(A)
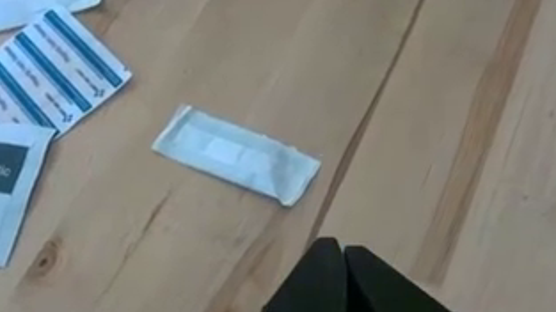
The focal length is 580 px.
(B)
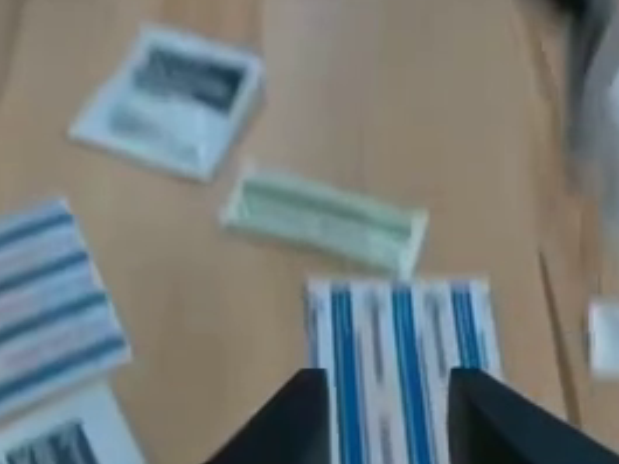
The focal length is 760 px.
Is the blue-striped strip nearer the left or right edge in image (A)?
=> left
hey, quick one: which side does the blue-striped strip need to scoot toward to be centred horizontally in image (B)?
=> left
